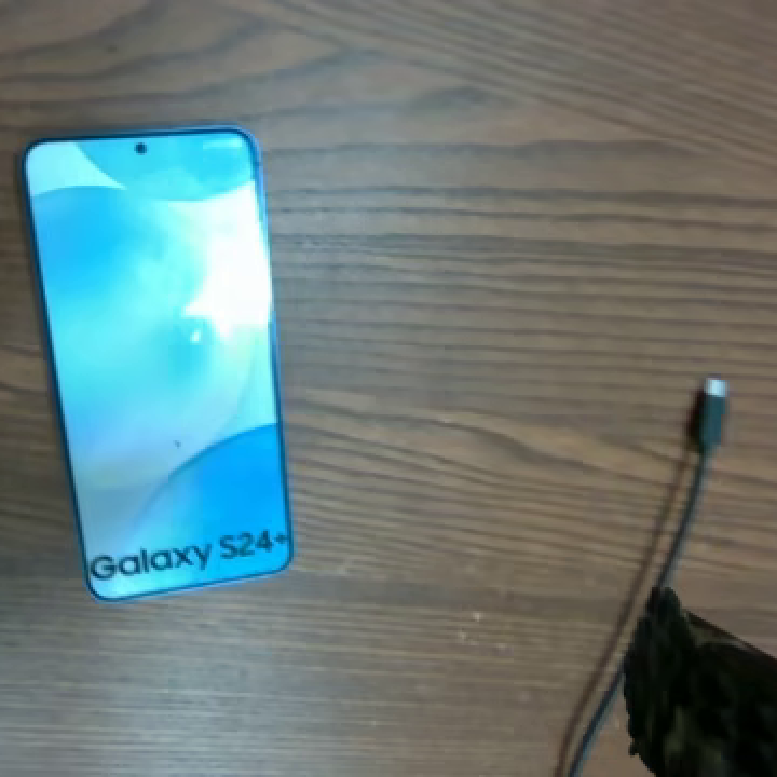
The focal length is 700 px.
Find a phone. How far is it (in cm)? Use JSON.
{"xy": [141, 197], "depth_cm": 22.6}
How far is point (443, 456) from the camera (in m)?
0.28
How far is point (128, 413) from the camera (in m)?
0.24
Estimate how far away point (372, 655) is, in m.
0.29
